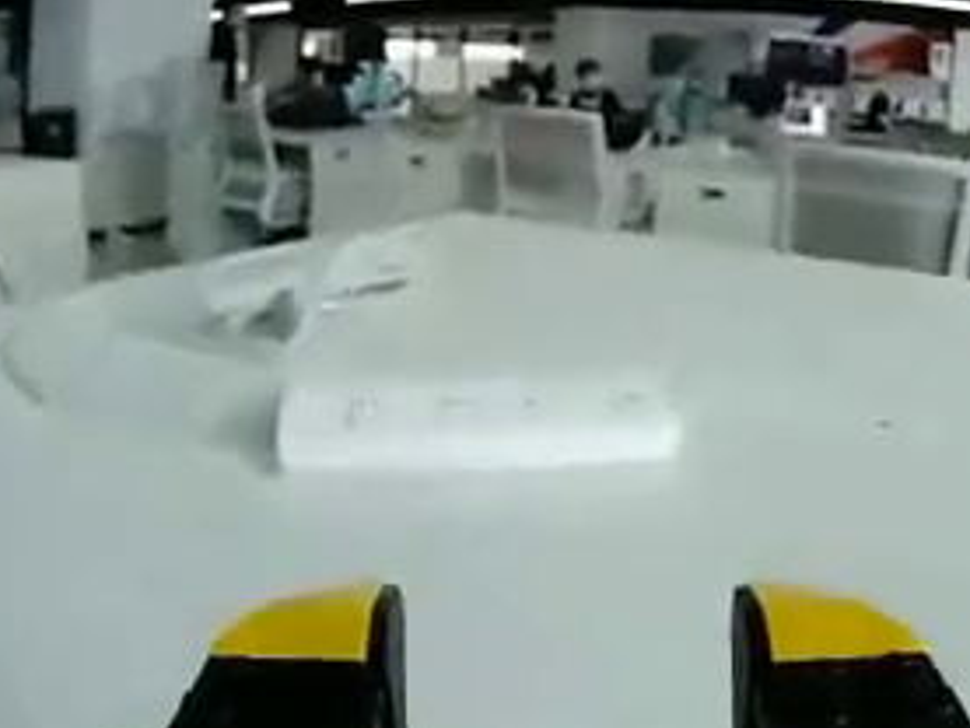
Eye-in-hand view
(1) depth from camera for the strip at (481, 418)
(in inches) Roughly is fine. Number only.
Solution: 14
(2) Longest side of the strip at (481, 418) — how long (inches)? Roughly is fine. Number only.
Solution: 8
